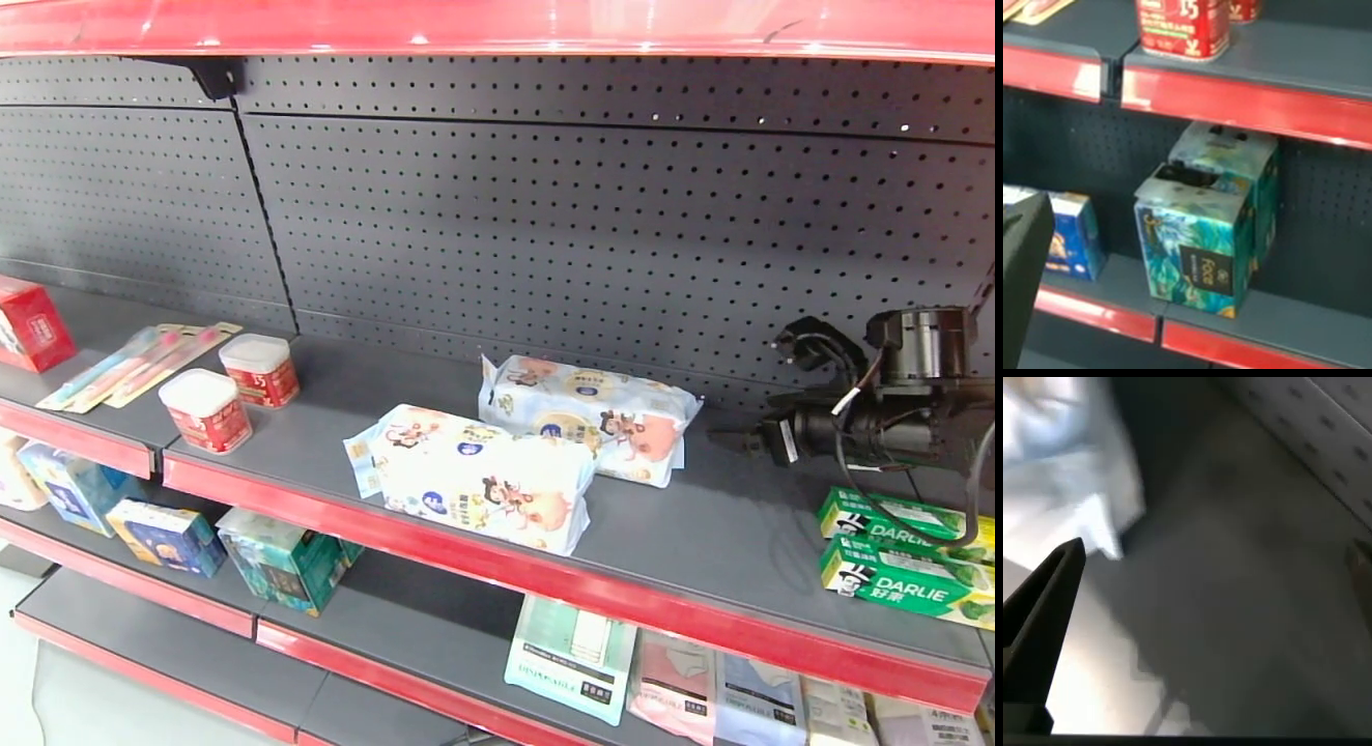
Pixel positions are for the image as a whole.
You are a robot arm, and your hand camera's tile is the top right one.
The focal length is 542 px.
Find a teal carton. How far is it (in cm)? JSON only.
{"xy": [1202, 240], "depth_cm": 66.1}
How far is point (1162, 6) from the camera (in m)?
0.473
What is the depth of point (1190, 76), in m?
0.484
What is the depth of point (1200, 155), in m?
0.721
